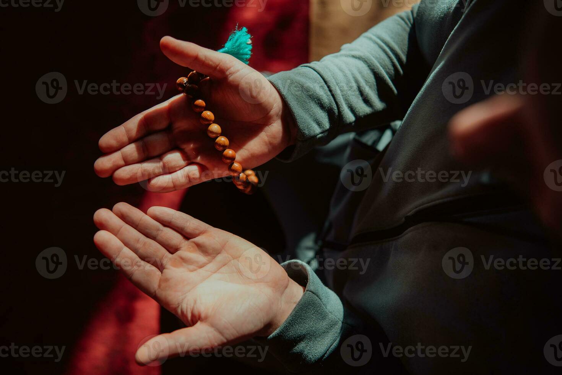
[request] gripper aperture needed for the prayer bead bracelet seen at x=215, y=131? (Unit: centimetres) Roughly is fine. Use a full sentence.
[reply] A gripper closing on the prayer bead bracelet seen at x=215, y=131 needs an opening of about 1cm.
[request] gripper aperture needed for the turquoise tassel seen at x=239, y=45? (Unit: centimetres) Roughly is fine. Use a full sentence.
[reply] A gripper closing on the turquoise tassel seen at x=239, y=45 needs an opening of about 3cm.
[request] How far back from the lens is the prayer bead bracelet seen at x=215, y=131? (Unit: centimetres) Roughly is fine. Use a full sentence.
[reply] Relative to the camera, the prayer bead bracelet seen at x=215, y=131 sits at a depth of 31cm.
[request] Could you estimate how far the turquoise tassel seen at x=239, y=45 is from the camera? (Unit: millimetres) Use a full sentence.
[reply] In camera coordinates, the turquoise tassel seen at x=239, y=45 has a depth of 327mm.
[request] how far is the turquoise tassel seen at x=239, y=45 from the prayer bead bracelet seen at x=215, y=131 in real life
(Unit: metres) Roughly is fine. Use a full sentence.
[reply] Going straight from the prayer bead bracelet seen at x=215, y=131 to the turquoise tassel seen at x=239, y=45 covers 0.08m.
